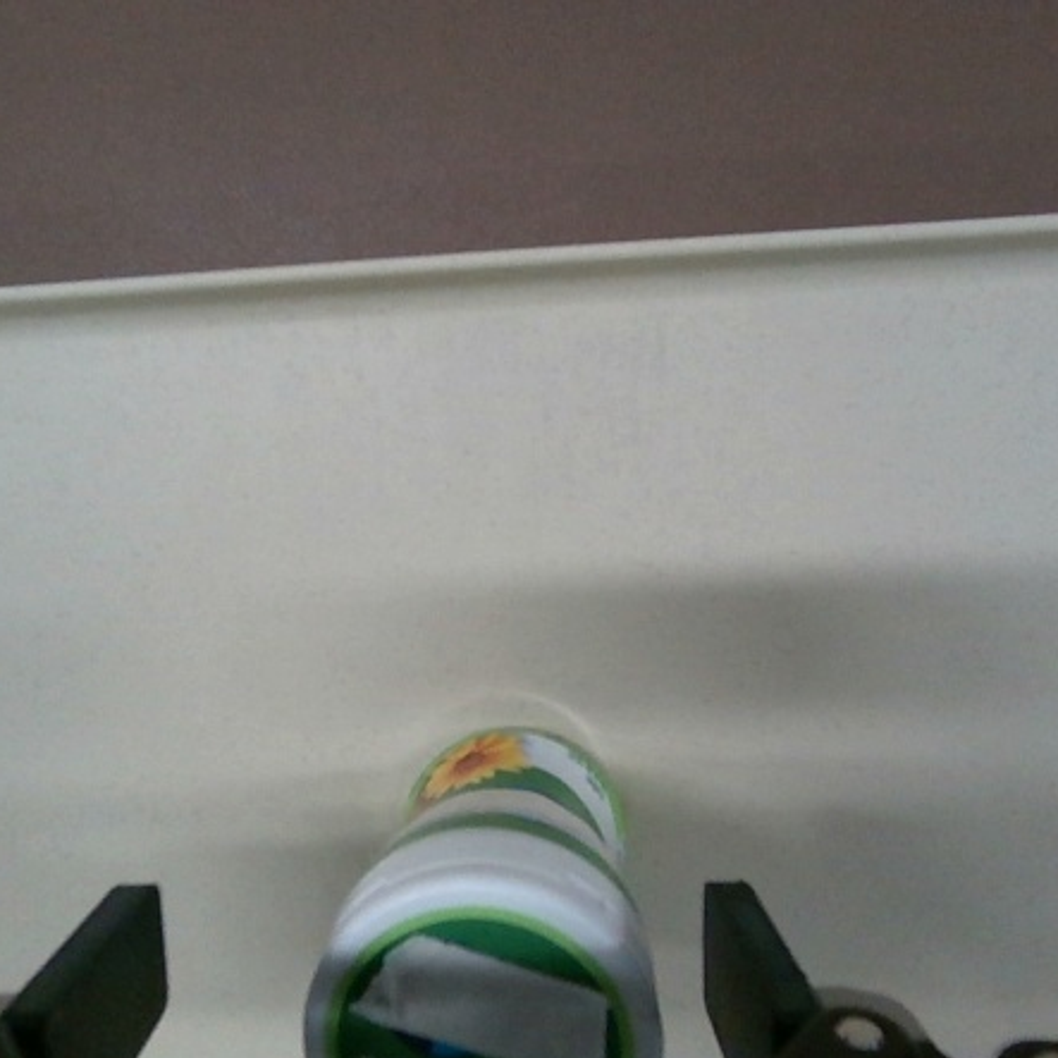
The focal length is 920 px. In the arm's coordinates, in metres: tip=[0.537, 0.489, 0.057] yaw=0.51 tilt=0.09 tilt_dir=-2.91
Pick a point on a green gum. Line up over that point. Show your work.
Green gum: pixel (490, 954)
Where the gripper would land: (438, 890)
Gap right in the picture ≈ 0.011 m
Gap up in the picture ≈ 0.002 m
Picture right, in the arm's axes = (cos(yaw), sin(yaw)) = (cos(0.51), sin(0.51)) = (0.873, 0.488)
Picture up, in the arm's axes = (-sin(yaw), cos(yaw)) = (-0.488, 0.873)
Move = gap right * picture right + gap up * picture up = 0.011 * (0.873, 0.488) + 0.002 * (-0.488, 0.873) = (0.009, 0.007) m
Goal = tip + move = (0.537, 0.489) + (0.009, 0.007) = (0.546, 0.496) m
Distance to move = sqrt(0.009^2 + 0.007^2) = 0.011 m
Lined up to begin with (within 0.02 m)? 0.011 < 0.02, so yes
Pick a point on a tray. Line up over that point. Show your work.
Tray: pixel (80, 550)
Where the gripper would land: (438, 890)
Gap right in the picture ≈ -0.093 m
Gap up in the picture ≈ 0.054 m
Picture right, in the arm's axes = (cos(yaw), sin(yaw)) = (cos(0.51), sin(0.51)) = (0.873, 0.488)
Picture up, in the arm's axes = (-sin(yaw), cos(yaw)) = (-0.488, 0.873)
Move = gap right * picture right + gap up * picture up = -0.093 * (0.873, 0.488) + 0.054 * (-0.488, 0.873) = (-0.108, 0.002) m
Goal = tip + move = (0.537, 0.489) + (-0.108, 0.002) = (0.429, 0.491) m
Distance to move = sqrt((-0.108)^2 + 0.002^2) = 0.108 m
Lined up to begin with (within 0.02 m)? 0.108 >= 0.02, so no
